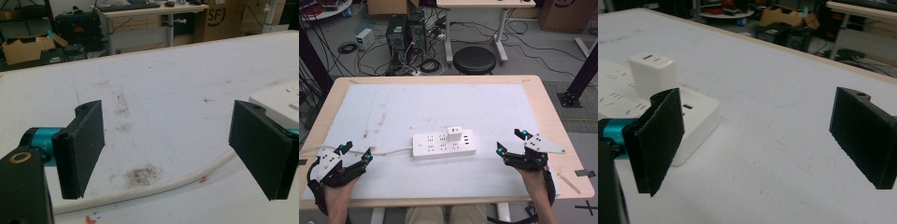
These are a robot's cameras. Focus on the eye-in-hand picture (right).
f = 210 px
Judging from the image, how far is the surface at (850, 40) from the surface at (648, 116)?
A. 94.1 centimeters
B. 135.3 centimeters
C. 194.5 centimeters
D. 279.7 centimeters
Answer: C
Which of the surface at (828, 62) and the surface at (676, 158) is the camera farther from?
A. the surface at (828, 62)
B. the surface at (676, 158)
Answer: A
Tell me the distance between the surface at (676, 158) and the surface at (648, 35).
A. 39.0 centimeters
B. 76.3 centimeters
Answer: A
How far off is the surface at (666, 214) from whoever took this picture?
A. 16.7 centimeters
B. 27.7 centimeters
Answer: A
